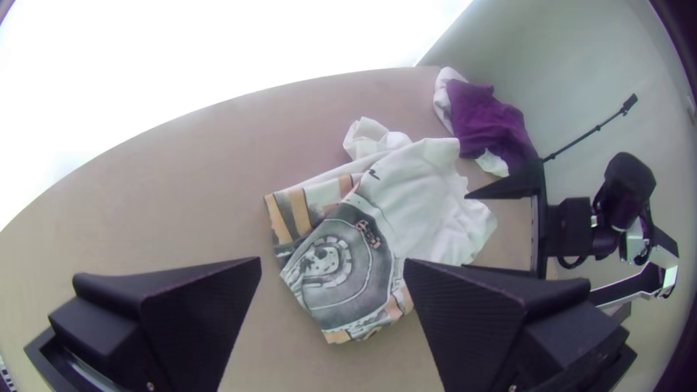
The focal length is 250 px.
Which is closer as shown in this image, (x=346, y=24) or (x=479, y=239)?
(x=479, y=239)

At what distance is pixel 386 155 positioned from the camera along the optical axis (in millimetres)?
300

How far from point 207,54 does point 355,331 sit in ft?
1.914

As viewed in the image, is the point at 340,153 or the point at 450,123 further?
the point at 450,123

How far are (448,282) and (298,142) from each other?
0.298 metres

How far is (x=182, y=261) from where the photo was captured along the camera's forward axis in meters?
0.231

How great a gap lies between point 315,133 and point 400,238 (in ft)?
0.622

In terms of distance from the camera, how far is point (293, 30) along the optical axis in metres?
0.506

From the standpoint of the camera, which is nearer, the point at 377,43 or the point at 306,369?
the point at 306,369

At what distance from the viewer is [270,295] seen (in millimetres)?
254

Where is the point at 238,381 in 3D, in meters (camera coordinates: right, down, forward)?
(-0.099, 0.193, 0.203)

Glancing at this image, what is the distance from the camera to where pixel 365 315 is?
23.8cm

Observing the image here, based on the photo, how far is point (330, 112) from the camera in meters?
0.380

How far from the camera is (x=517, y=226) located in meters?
0.484

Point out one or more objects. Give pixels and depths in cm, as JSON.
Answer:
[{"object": "shirt", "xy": [429, 189], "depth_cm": 31.3}]

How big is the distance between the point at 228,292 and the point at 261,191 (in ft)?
0.738

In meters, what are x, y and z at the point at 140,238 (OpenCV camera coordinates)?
(-0.213, 0.042, 0.219)

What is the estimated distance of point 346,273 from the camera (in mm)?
255
